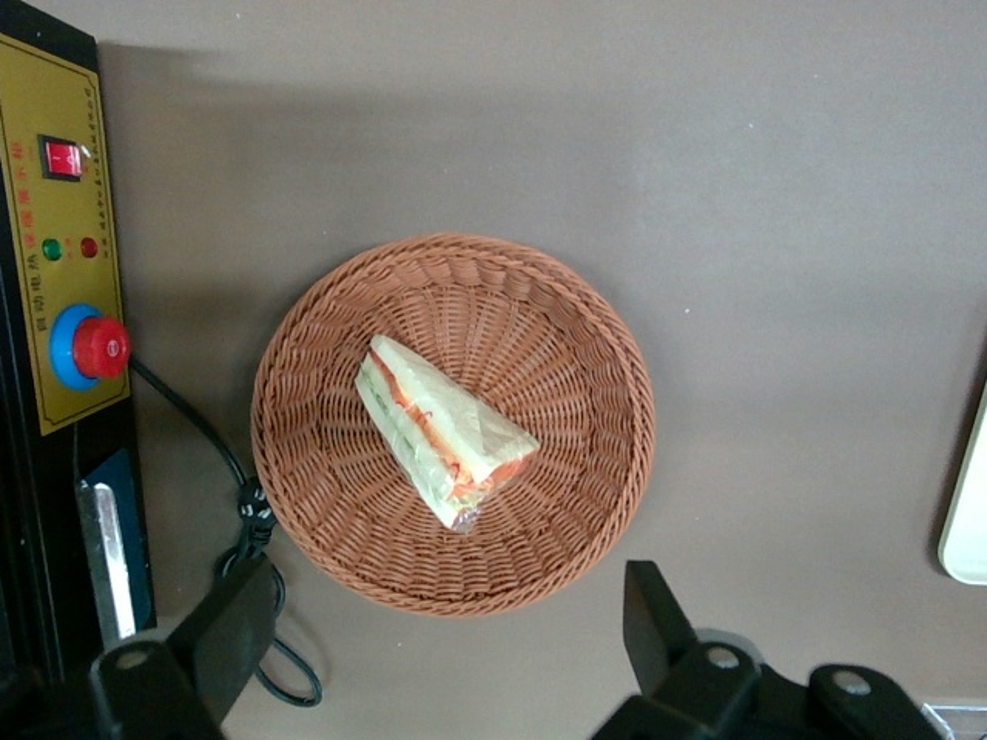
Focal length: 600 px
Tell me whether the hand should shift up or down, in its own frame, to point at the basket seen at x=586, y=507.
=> Down
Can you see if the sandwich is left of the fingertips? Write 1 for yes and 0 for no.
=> 1
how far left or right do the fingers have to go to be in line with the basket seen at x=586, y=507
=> Right by 8.4 cm
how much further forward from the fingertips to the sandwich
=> 22.0 cm
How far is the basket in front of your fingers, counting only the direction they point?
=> 29.8 cm
